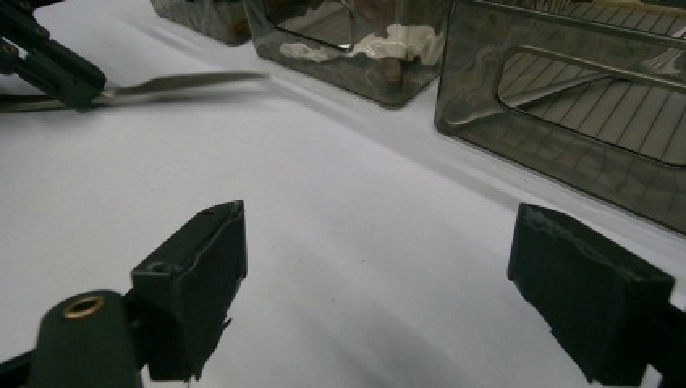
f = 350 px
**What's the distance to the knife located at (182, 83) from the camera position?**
~26.8 centimetres

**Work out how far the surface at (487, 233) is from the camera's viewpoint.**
~16.1 centimetres

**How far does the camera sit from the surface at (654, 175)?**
~14.6 centimetres

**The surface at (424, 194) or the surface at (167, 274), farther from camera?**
the surface at (424, 194)

